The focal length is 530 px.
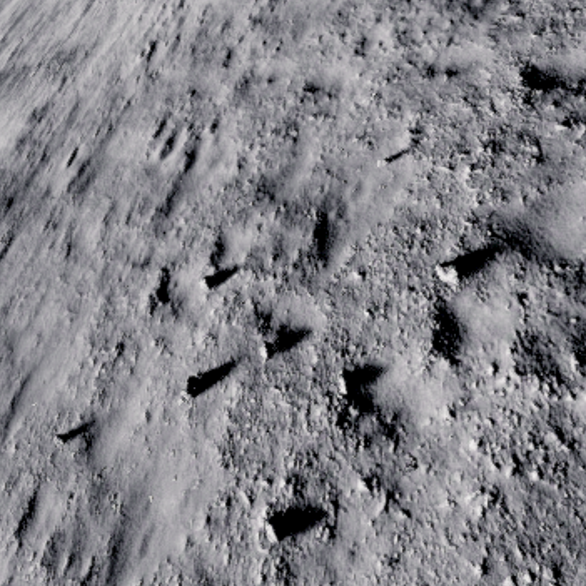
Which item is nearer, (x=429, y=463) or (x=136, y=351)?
(x=429, y=463)

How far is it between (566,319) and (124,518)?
5.08 metres

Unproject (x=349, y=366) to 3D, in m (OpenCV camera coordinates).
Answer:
(0.60, 0.74, 5.37)

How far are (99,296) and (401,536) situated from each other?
6936mm

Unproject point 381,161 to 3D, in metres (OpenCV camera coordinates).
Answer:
(1.14, -1.67, 6.66)

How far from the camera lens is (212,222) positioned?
28.0ft

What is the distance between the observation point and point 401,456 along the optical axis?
449 cm

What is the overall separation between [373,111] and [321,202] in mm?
1634

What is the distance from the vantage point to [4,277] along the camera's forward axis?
41.5ft

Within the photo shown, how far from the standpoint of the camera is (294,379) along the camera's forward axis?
18.8 feet

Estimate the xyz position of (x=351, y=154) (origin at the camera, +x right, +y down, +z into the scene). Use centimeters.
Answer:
(83, -189, 726)

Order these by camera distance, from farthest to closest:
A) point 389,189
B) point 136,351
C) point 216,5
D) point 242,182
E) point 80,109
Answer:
point 80,109, point 216,5, point 242,182, point 136,351, point 389,189

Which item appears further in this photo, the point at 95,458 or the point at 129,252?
the point at 129,252

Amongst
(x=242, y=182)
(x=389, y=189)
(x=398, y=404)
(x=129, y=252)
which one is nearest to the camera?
(x=398, y=404)

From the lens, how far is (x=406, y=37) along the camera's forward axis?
26.2ft

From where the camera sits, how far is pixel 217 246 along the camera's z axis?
8.08 metres

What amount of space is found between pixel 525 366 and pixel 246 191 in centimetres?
541

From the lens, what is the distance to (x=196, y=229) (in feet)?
28.6

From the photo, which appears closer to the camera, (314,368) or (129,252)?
(314,368)

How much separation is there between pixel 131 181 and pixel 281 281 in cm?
596

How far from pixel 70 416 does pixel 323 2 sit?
860cm

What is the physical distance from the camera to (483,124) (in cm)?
599

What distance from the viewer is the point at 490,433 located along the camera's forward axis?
411cm
